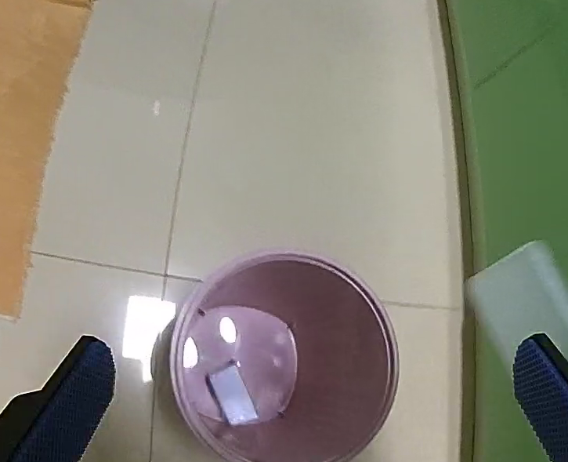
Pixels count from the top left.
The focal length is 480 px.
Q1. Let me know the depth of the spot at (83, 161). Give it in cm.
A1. 60.9 cm

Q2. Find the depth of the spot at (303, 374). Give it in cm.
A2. 57.1 cm

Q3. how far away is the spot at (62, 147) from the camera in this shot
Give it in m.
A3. 0.604 m

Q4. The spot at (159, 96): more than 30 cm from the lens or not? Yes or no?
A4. Yes

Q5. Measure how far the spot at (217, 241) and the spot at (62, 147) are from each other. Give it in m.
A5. 0.252 m

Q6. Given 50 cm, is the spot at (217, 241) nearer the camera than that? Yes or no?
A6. No

